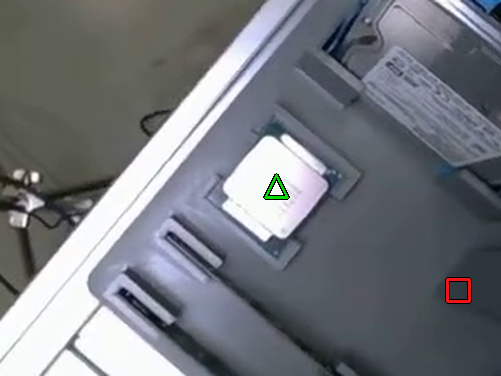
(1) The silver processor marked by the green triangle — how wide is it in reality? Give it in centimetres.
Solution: 4.3
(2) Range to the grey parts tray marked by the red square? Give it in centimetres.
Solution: 31.8
